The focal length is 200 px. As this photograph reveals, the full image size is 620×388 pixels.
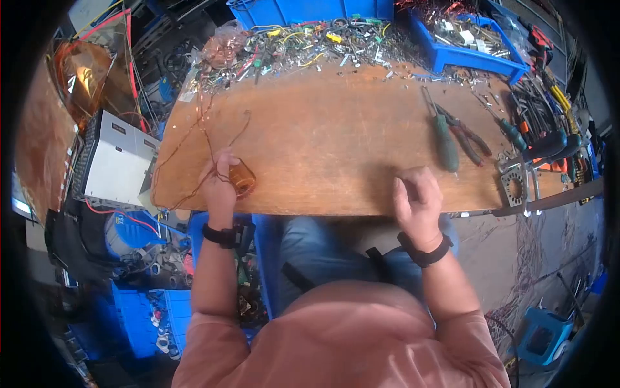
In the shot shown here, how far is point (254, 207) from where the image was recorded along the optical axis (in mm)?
378

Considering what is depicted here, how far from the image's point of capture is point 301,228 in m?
0.60

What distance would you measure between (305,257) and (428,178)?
0.38m

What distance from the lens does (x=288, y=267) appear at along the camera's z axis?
0.49 meters

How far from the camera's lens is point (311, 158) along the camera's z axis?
373 millimetres

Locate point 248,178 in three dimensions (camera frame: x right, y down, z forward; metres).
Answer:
(-0.122, -0.020, 0.344)

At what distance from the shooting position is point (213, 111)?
466mm

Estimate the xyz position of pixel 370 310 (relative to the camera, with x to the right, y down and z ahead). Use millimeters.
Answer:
(83, 184, 254)

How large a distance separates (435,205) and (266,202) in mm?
296

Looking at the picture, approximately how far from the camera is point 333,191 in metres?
0.35

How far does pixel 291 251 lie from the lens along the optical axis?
54.6 cm

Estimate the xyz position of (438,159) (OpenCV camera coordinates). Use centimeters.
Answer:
(22.6, -5.6, 31.4)

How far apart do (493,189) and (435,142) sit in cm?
16.1

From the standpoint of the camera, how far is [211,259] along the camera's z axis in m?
0.29

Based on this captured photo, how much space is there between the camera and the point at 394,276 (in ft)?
1.23

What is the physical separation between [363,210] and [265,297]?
553 mm
